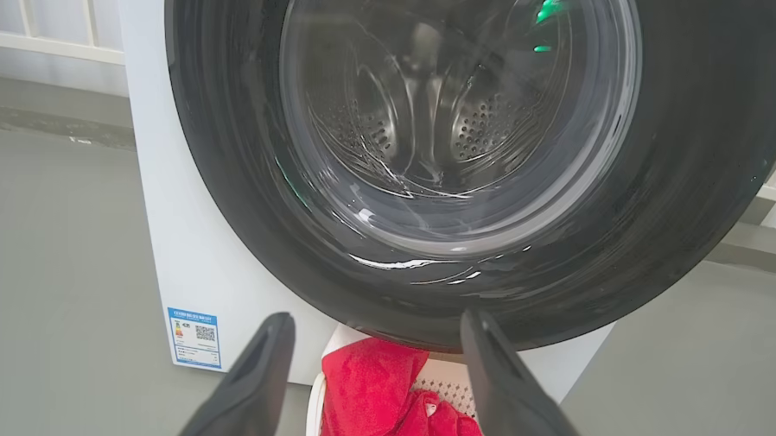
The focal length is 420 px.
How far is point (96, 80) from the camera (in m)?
1.218
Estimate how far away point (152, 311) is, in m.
0.747
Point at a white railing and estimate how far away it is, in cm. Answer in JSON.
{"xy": [6, 41], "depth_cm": 110.0}
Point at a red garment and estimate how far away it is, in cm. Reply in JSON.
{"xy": [371, 370], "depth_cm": 52.4}
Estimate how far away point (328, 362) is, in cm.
51.4
